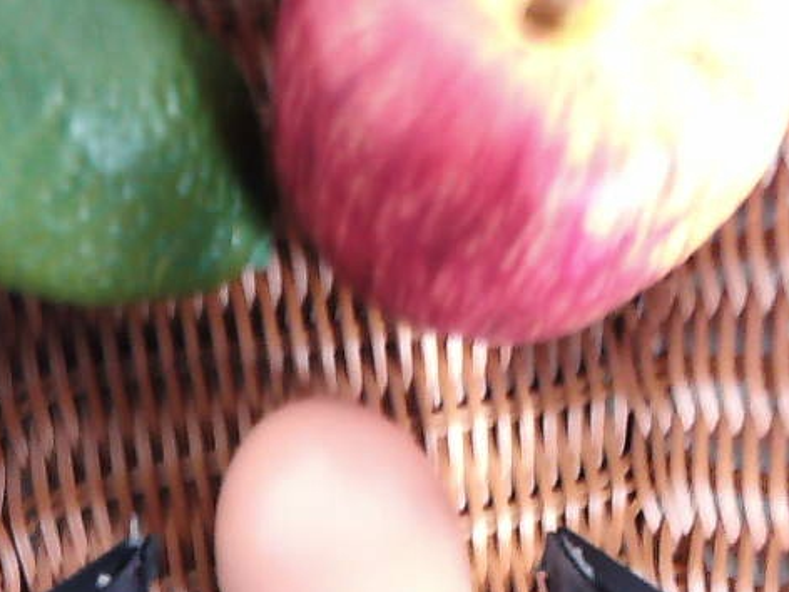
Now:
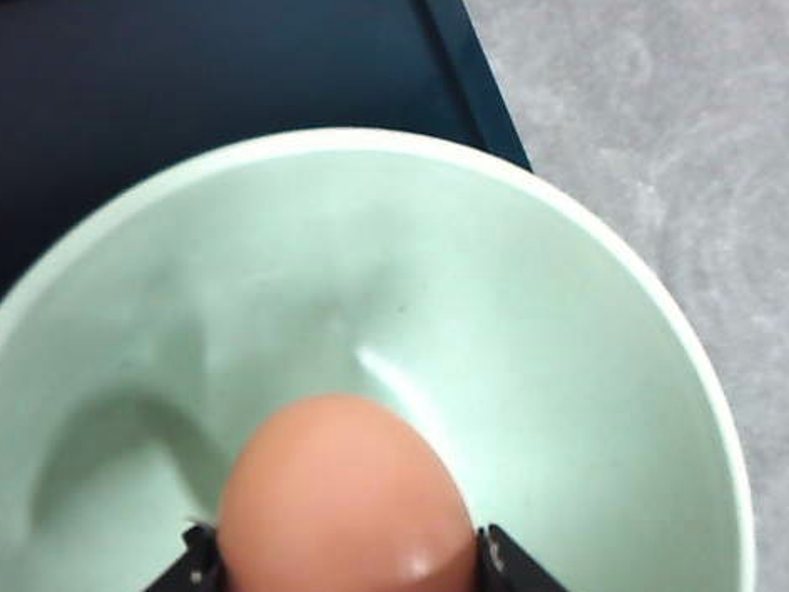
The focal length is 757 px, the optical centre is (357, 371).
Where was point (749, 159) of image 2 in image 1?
out of view
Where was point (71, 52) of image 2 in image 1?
out of view
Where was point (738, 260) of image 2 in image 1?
out of view
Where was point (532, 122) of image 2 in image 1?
out of view
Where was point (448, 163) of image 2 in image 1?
out of view
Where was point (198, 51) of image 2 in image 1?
out of view
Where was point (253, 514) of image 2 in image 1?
moved
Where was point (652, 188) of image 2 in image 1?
out of view
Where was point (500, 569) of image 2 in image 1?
on the gripper
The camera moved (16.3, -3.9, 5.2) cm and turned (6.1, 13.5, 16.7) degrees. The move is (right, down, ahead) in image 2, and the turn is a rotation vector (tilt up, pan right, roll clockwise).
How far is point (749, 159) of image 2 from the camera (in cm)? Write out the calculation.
Same point in image 1: out of view, so can't triangulate
Estimated depth ≈ 22.0 cm
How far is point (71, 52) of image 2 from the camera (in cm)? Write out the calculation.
Same point in image 1: out of view, so can't triangulate
Estimated depth ≈ 16.1 cm
